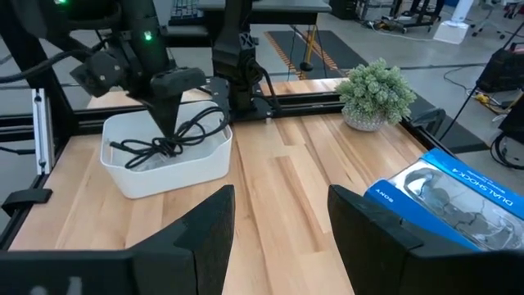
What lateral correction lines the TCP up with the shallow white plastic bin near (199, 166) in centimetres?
Left by 10.9 centimetres.
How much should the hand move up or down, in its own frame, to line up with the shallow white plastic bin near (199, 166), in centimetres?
Down by 11.9 centimetres.
